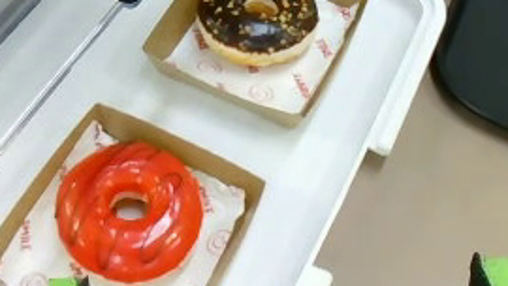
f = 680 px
If a hook dragged the red-glazed donut horizontally until it reached the nearer side edge of the picture, would it move right or left?
(A) left (B) right
A
To move the red-glazed donut off the picture by the shortest route, should it be slid right or left?
(A) right (B) left
B
